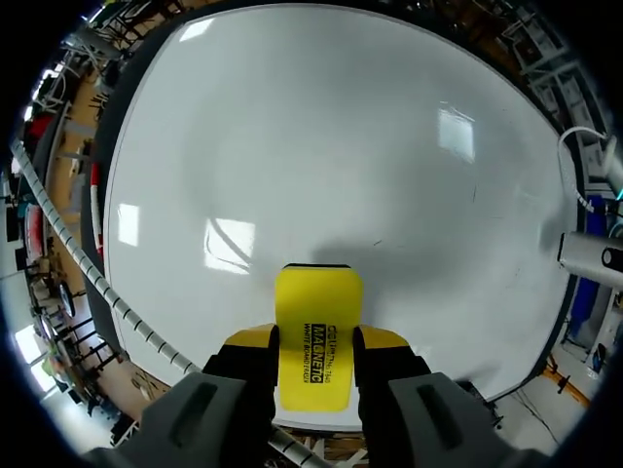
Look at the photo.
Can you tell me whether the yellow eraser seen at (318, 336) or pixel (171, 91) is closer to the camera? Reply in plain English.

Checking the yellow eraser seen at (318, 336) against pixel (171, 91), the one with less depth is the yellow eraser seen at (318, 336).

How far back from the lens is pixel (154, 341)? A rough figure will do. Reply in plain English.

Judging by eye, pixel (154, 341) is 19 centimeters from the camera.

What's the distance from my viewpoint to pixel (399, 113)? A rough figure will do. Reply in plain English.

Relative to the camera, pixel (399, 113) sits at a depth of 16 centimeters.

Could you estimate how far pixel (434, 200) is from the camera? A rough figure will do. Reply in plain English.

From the lens, pixel (434, 200) is about 17 centimeters away.

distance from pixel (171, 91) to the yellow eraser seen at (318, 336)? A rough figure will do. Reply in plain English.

The estimated distance from the yellow eraser seen at (318, 336) to pixel (171, 91) is 30 centimeters.

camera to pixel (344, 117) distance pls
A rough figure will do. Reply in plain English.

The camera is separated from pixel (344, 117) by 16 centimeters.

